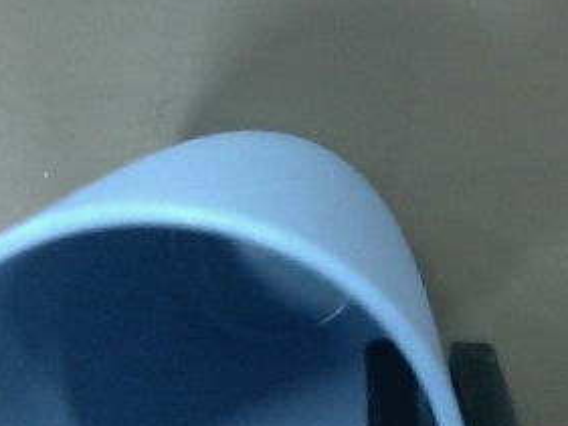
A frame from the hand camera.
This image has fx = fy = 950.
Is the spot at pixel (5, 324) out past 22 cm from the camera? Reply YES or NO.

NO.

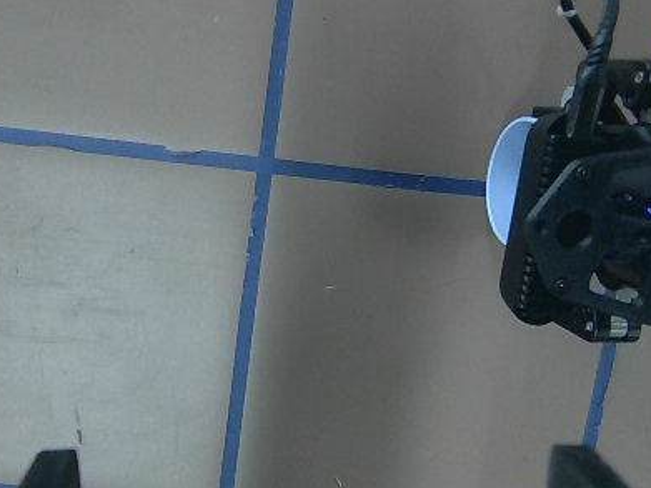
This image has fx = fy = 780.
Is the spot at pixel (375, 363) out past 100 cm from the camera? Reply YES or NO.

NO.

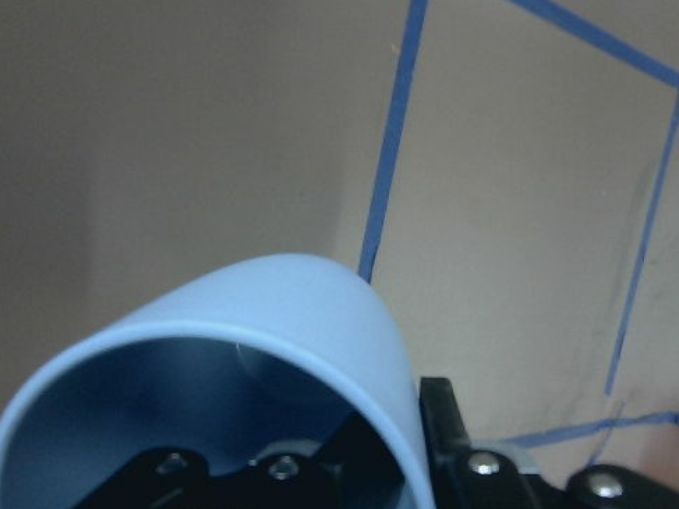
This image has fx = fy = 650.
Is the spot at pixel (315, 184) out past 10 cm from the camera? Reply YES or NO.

YES.

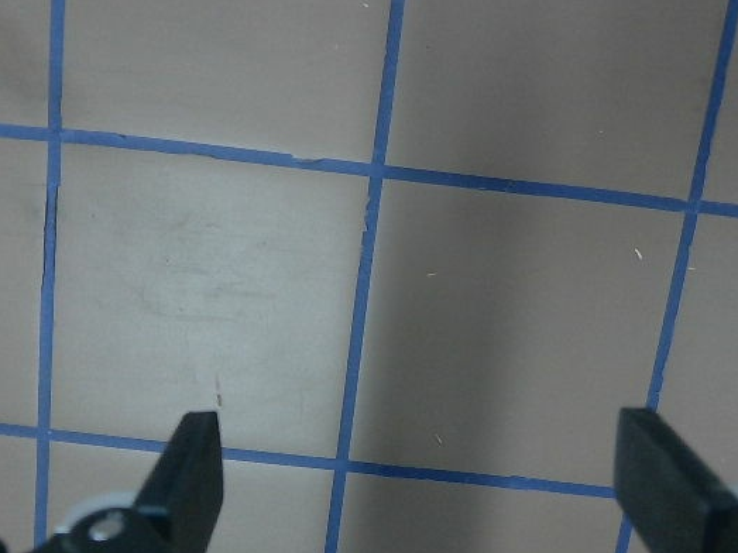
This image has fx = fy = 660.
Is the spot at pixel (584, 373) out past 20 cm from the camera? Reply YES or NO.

YES.

